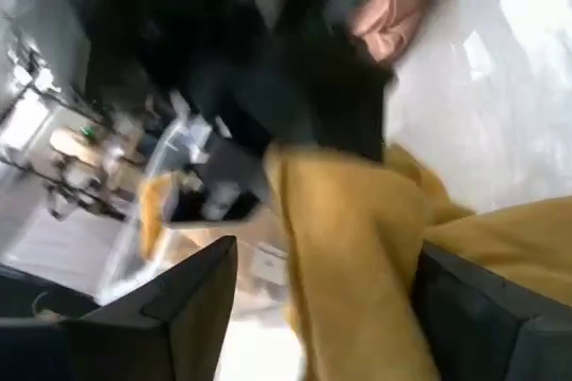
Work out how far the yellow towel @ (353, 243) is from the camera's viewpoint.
9.1 cm
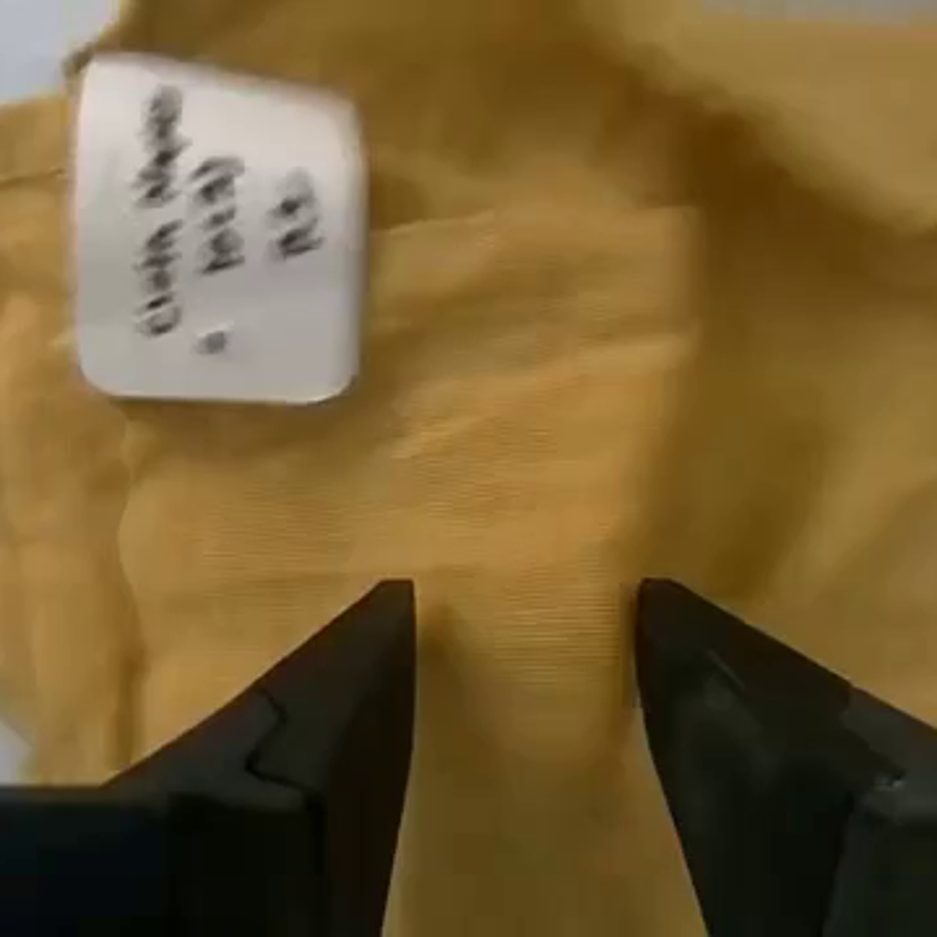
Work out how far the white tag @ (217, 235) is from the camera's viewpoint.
10.9 cm
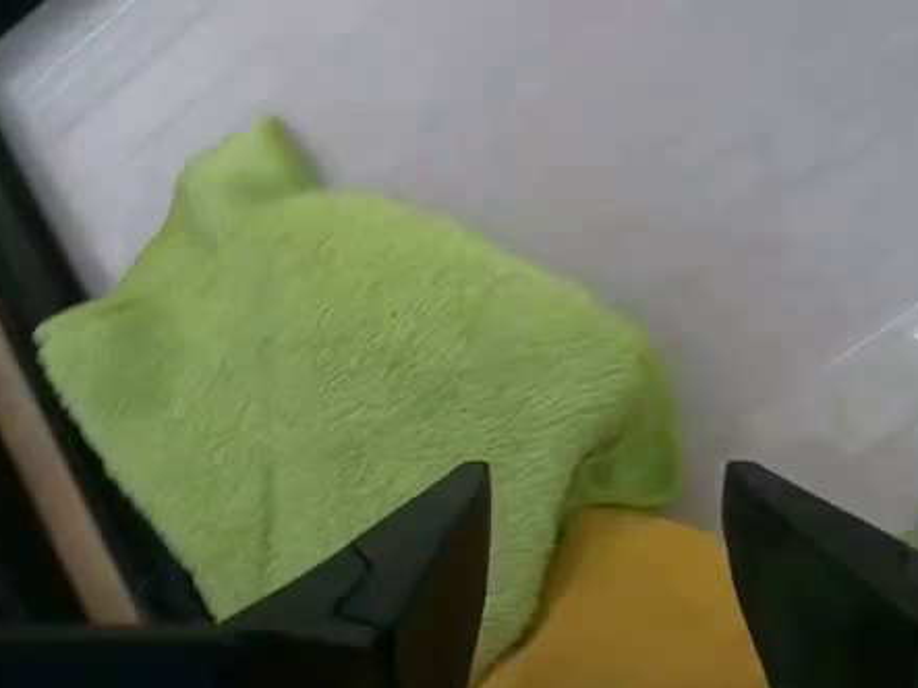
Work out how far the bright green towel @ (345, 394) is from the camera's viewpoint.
17.4 cm
